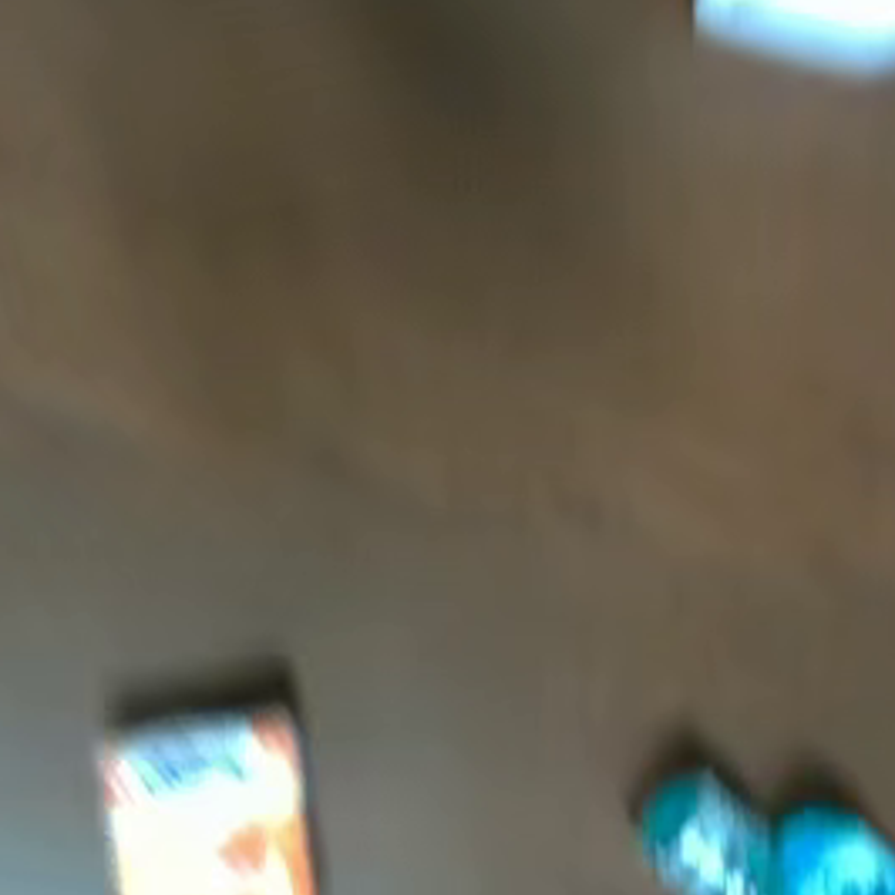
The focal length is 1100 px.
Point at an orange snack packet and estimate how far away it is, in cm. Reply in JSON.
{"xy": [206, 778], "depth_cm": 29.1}
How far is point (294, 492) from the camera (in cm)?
32.6
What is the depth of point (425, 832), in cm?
33.1
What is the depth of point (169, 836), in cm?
28.6
